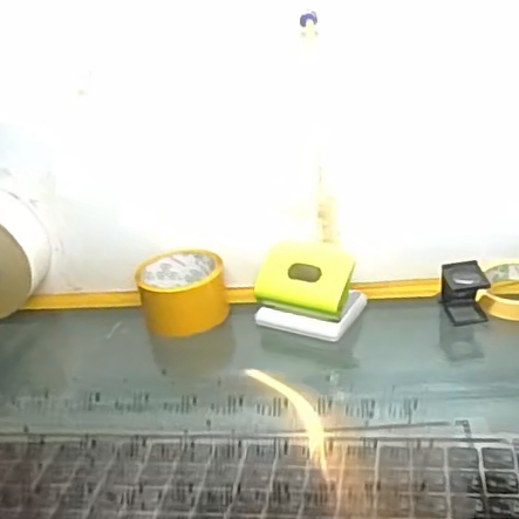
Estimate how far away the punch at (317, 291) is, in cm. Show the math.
Edges: (254, 295), (366, 295)
Physical size ≈ 11.6 cm
Apparent size = 366 − 254 = 112 px
Focal length ≈ 690 px
Depth = focal length × physical size ÷ apparent size = 690 × 11.6 ÷ 112 = 71.5 cm
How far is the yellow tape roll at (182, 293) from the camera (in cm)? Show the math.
Edges: (138, 291), (227, 291)
Physical size ≈ 9.8 cm
Apparent size = 227 − 138 = 89 px
Depth = focal length × physical size ÷ apparent size = 690 × 9.8 ÷ 89 = 76.0 cm
